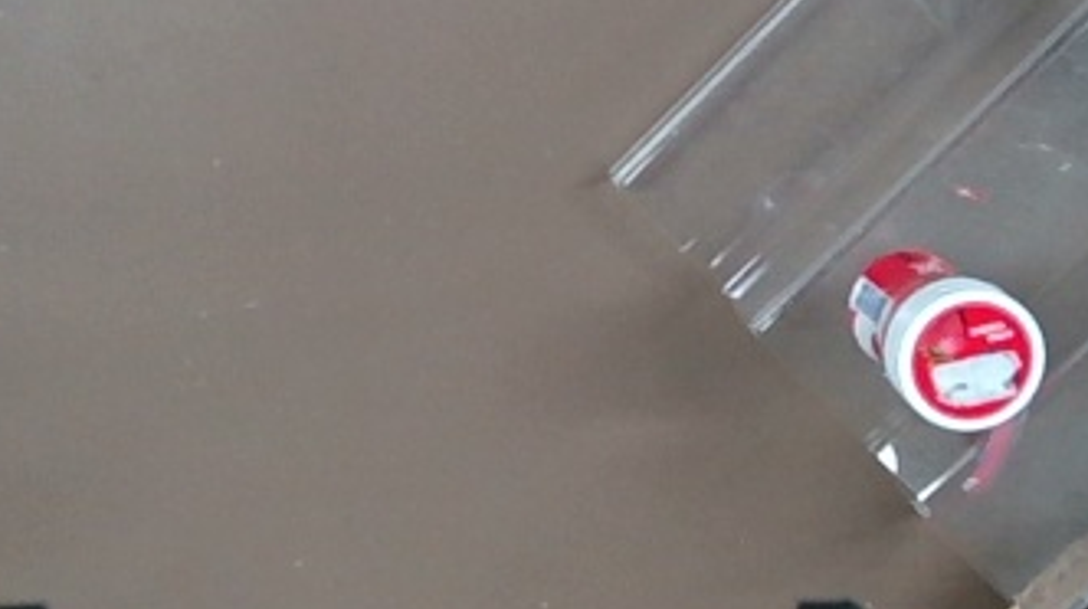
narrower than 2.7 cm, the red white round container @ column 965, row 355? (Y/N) N
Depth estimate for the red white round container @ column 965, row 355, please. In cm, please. 41.8 cm
